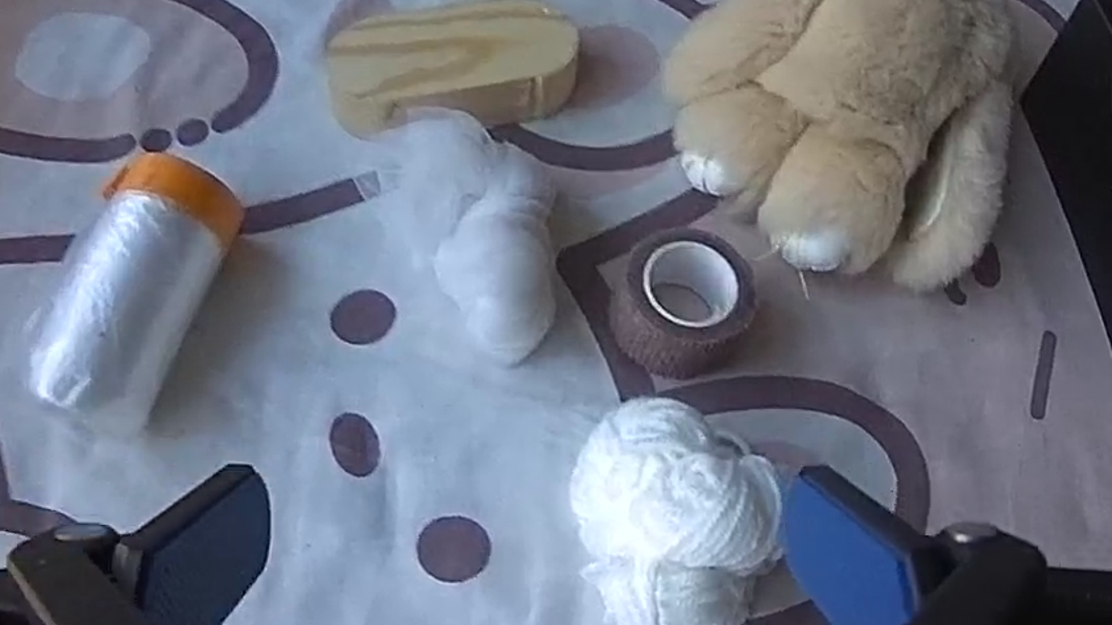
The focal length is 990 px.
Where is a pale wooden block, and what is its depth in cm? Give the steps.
Pixel: (453, 77)
Endpoints: (326, 79), (580, 53)
Apparent span = sqrt((580 - 326)**2 + (79 - 53)**2) = 255 px
Real span ~ 9.2 cm
Distance = focal length * real span / apparent span = 990 * 9.2 / 255 = 35.7 cm
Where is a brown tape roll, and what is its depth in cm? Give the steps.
Pixel: (682, 302)
Endpoints: (629, 357), (730, 247)
Apparent span = sqrt((730 - 629)**2 + (357 - 247)**2) = 149 px
Real span ~ 4.7 cm
Distance = focal length * real span / apparent span = 990 * 4.7 / 149 = 31.2 cm
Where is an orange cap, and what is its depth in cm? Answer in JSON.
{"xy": [185, 187], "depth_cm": 30.0}
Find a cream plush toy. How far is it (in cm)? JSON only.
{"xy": [850, 110], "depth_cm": 30.4}
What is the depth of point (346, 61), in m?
0.351
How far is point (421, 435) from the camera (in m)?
0.298
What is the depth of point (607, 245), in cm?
33.8
